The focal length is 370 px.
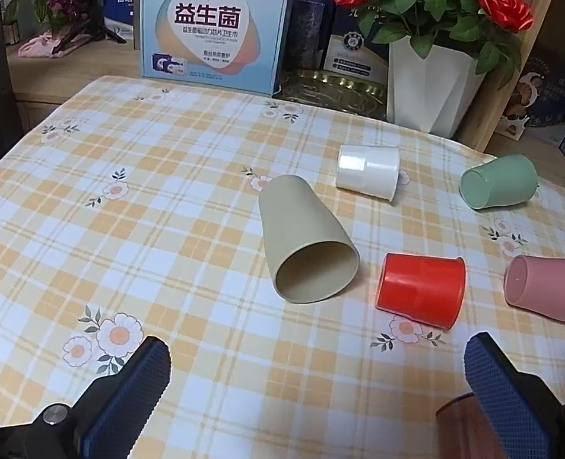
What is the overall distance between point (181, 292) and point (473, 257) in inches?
12.26

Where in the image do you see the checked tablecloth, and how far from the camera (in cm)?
(199,254), 33.0 cm

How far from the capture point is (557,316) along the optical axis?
0.301 m

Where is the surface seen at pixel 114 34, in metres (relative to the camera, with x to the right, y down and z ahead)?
(-0.453, -0.510, 0.792)

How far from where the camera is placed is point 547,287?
29.0 centimetres

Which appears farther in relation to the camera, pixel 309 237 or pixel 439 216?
pixel 439 216

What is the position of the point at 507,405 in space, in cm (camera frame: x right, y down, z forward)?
(5.8, 4.7, 7.5)

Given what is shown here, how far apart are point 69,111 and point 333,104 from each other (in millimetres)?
461

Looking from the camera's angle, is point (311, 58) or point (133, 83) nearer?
point (133, 83)

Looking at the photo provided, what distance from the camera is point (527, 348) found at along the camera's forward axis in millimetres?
291

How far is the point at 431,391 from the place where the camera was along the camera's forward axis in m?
0.259

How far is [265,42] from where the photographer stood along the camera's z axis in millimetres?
569

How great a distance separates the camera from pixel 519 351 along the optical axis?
0.950 feet

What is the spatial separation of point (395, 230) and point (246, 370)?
22.3 cm

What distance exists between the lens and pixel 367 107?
2.141 feet

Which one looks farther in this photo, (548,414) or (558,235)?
(558,235)

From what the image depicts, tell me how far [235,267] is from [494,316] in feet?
0.851

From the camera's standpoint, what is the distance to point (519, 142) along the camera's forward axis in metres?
0.687
